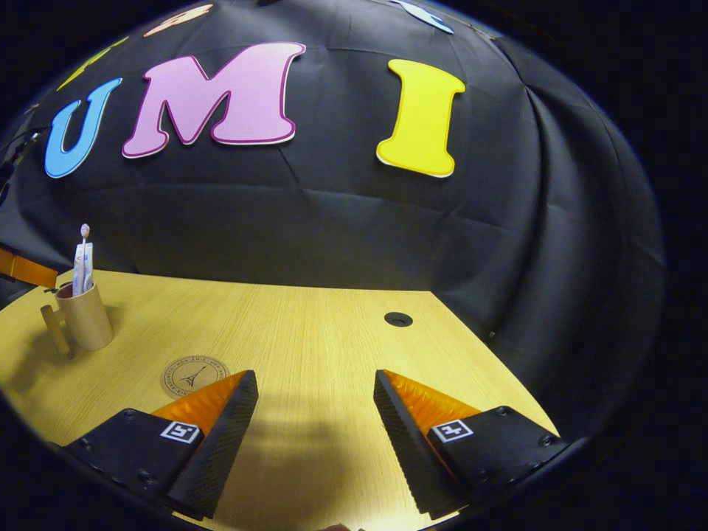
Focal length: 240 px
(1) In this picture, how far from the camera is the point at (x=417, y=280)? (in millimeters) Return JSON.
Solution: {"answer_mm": 572}
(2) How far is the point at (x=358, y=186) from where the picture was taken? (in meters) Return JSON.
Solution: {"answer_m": 0.426}
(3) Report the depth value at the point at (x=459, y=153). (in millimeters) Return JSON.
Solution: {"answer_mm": 410}
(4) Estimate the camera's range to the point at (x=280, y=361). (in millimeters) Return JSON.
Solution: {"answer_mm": 286}
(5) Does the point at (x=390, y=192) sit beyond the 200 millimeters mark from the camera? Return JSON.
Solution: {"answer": true}
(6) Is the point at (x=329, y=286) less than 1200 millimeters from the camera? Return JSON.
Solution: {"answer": true}
